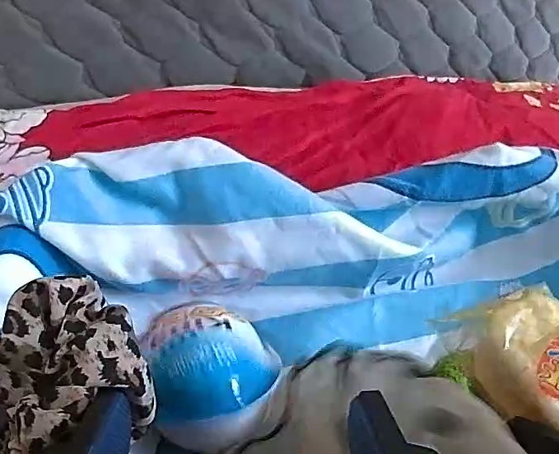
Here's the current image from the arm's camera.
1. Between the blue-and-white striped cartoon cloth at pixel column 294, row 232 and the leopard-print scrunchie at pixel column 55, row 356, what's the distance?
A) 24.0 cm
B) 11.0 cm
B
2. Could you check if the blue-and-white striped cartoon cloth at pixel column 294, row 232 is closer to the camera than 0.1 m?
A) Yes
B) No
B
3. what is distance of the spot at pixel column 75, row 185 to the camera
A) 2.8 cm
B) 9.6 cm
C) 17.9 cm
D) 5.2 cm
C
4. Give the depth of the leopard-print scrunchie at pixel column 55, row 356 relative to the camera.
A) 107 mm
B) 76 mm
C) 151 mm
A
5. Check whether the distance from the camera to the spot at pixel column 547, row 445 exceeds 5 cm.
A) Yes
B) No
A
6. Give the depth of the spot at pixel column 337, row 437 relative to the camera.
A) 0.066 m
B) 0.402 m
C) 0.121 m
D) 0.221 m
C
